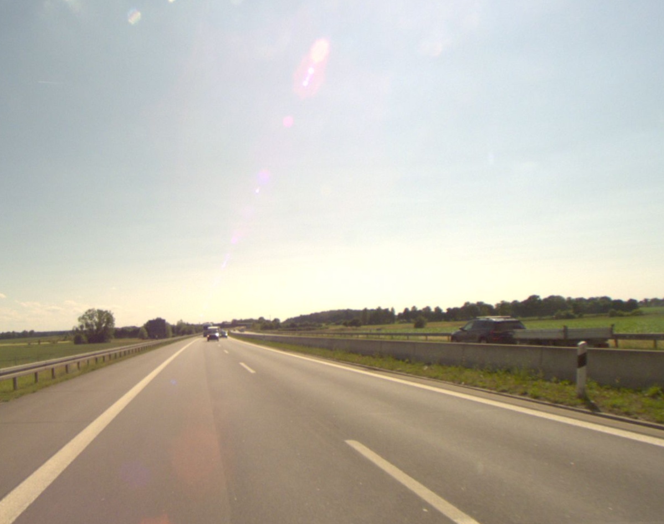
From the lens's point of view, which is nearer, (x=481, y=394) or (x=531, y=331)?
(x=481, y=394)

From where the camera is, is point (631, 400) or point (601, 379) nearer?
point (631, 400)

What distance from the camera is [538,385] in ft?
41.9

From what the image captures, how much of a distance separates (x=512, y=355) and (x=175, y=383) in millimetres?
9480

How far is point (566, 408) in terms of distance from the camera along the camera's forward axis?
10.5 metres

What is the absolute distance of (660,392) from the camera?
404 inches

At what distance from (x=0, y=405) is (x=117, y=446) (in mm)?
6354

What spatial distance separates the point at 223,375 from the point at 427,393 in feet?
26.6

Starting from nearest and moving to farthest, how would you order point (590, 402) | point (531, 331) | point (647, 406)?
point (647, 406), point (590, 402), point (531, 331)

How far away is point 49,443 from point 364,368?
1519 cm

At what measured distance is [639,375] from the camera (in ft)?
35.5

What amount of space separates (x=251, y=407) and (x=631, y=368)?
7070 millimetres

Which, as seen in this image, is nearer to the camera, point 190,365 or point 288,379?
point 288,379

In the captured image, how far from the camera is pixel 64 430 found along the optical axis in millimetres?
7584

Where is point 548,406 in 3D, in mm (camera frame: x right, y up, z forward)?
(3903, -2817, 10848)

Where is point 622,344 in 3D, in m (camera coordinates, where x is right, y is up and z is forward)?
(9.15, -2.95, 19.94)

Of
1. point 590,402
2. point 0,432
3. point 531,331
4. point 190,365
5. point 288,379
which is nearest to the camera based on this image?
point 0,432

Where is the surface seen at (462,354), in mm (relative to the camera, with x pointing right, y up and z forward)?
(3674, -2897, 16836)

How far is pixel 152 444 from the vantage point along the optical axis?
22.3 ft

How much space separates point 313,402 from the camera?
11.2m

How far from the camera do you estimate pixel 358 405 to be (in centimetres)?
1089

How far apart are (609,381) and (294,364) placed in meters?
13.4

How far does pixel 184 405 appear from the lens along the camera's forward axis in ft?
34.8
